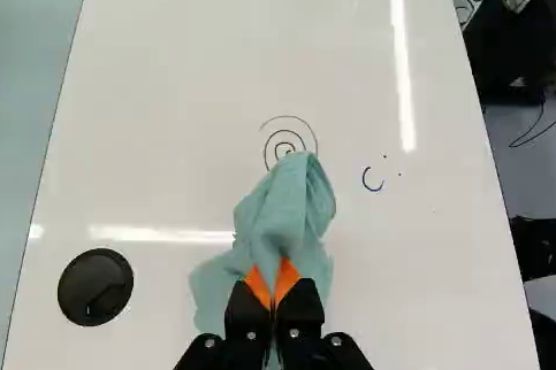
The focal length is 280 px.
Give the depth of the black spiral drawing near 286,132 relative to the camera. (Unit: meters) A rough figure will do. 0.37 meters
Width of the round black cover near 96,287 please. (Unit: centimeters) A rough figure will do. 9 centimeters
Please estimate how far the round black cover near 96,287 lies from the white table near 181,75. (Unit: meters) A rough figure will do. 0.31 meters
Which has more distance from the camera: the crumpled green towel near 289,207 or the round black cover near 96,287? The round black cover
